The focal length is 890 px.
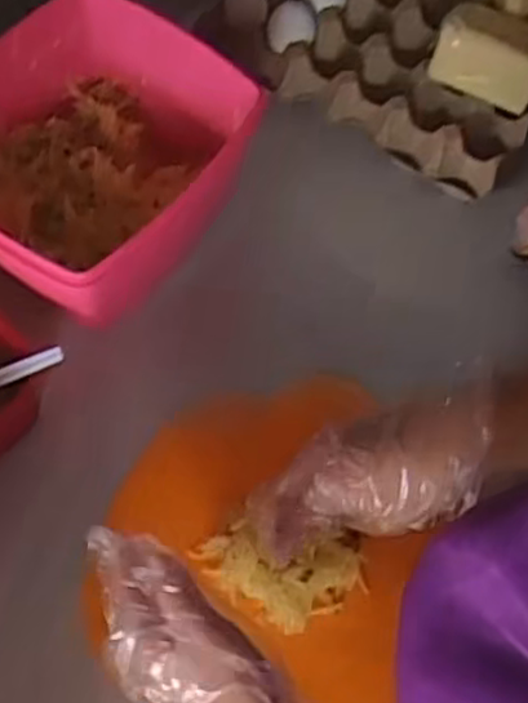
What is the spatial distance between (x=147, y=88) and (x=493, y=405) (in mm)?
406

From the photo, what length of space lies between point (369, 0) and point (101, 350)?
38.5 cm

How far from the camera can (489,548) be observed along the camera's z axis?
287 millimetres

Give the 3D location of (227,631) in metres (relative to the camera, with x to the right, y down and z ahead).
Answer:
(-0.017, 0.135, 0.415)

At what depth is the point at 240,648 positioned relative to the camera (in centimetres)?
41.0

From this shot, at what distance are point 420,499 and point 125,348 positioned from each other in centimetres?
31.0

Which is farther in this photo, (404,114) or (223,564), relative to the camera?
(404,114)

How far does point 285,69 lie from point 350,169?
0.10 m

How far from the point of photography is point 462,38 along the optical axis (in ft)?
2.35

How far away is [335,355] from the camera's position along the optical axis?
2.424 feet

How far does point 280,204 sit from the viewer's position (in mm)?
737

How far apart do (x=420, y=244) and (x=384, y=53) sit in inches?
6.60

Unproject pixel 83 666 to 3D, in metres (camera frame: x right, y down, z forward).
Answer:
(-0.131, 0.228, 0.614)

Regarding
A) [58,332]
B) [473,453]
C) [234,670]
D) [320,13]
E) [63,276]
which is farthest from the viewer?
[320,13]

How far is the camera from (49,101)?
27.49 inches

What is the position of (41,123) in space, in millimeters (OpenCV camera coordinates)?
(-171, -174, 693)

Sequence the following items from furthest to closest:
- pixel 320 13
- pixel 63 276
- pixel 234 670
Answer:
pixel 320 13
pixel 63 276
pixel 234 670

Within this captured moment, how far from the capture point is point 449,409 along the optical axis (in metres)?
0.48

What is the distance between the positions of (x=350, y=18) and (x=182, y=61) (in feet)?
0.65

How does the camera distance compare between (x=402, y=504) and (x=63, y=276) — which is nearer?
(x=402, y=504)

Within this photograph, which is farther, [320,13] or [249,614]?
[320,13]

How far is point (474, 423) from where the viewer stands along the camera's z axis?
465mm

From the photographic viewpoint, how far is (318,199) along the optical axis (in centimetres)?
74.1
